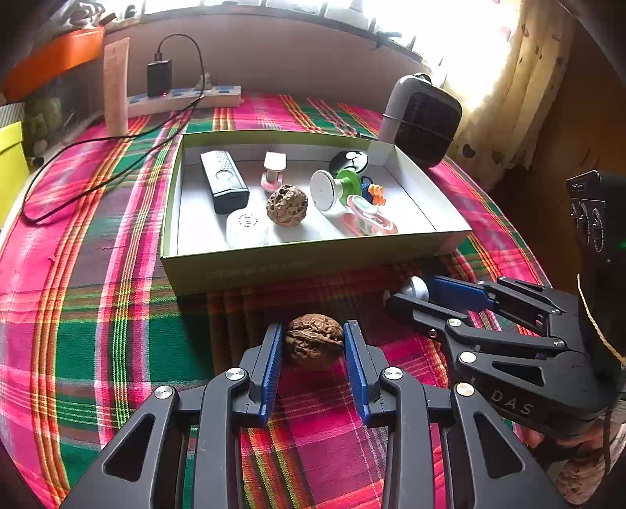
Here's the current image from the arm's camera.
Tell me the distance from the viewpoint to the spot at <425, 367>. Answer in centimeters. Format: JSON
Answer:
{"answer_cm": 13.5}
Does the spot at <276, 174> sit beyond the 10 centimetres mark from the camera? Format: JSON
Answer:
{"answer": true}
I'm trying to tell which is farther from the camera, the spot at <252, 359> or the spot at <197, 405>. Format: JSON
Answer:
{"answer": "spot at <252, 359>"}
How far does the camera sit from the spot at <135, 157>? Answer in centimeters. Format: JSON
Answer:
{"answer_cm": 19.2}
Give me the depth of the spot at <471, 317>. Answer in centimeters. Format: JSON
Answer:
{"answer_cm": 17.1}
